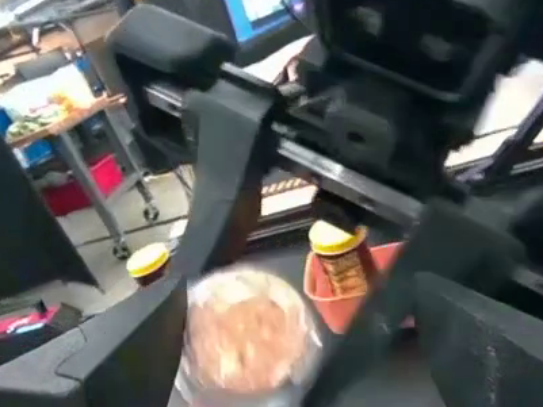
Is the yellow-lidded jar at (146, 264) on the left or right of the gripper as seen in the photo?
left
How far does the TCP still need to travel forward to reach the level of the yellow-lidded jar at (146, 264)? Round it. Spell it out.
fourteen inches
